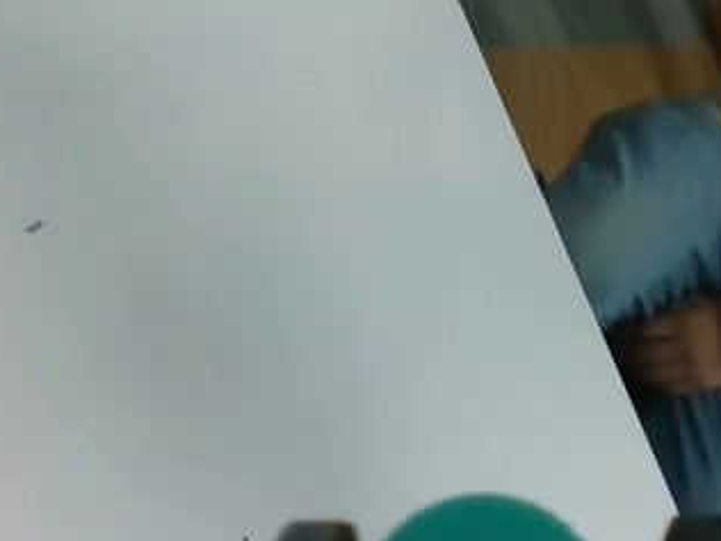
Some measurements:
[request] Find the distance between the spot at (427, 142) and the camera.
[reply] About 620 mm.
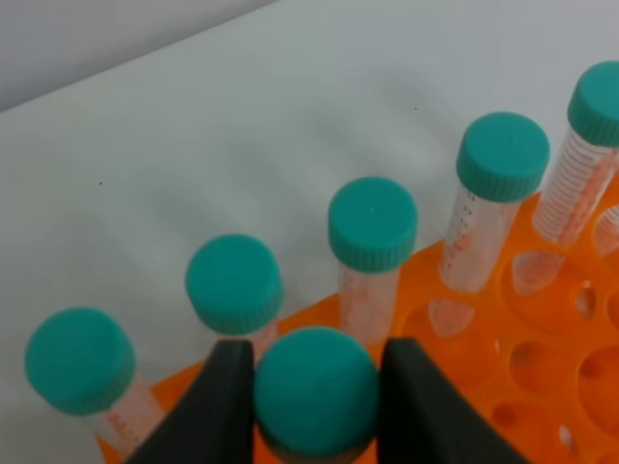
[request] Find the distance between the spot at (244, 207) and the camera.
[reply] About 299 mm.
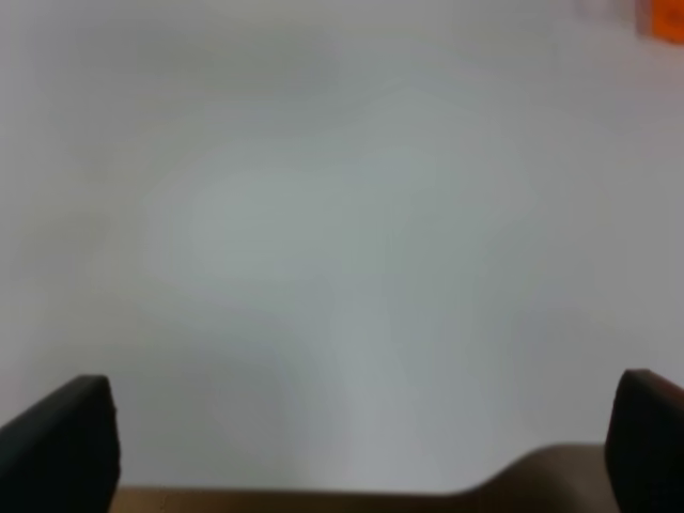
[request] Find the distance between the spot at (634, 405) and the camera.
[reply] About 114 mm.
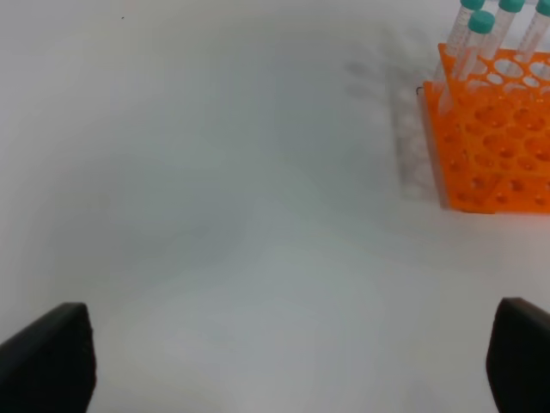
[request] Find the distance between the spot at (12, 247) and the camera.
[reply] About 405 mm.
